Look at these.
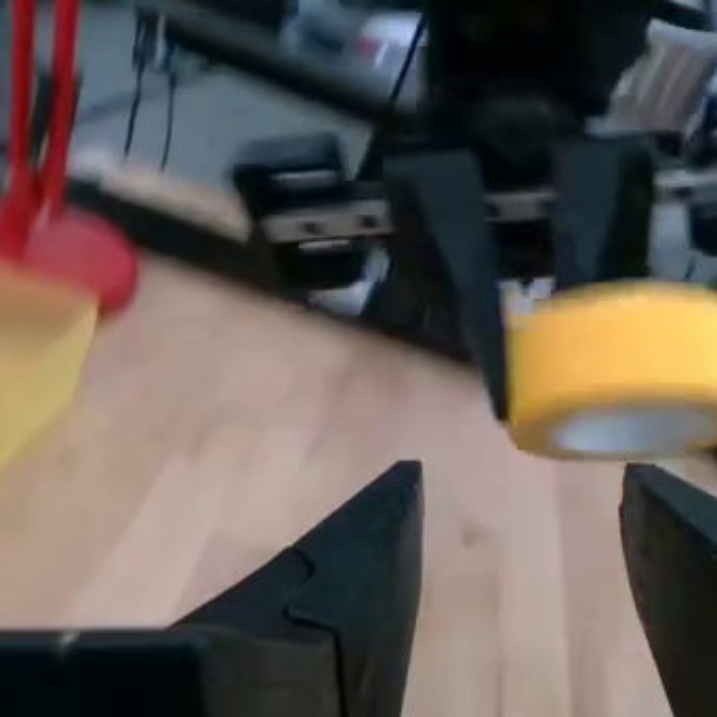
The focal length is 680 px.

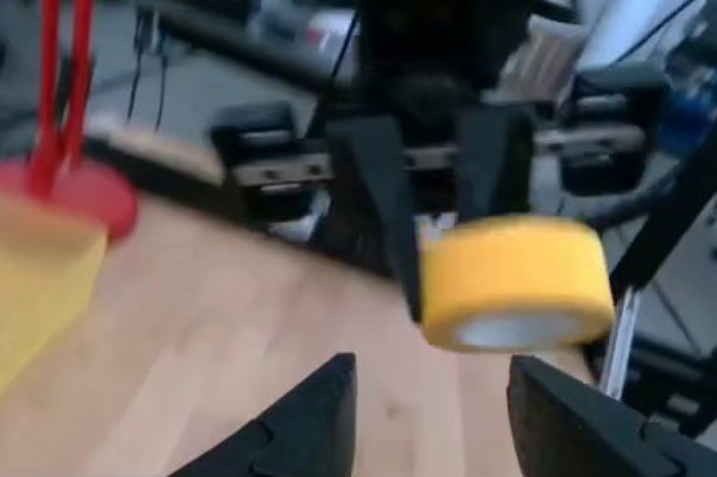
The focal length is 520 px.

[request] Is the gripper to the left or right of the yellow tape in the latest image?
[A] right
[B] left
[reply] B
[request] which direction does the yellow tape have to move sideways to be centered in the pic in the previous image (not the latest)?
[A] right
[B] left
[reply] B
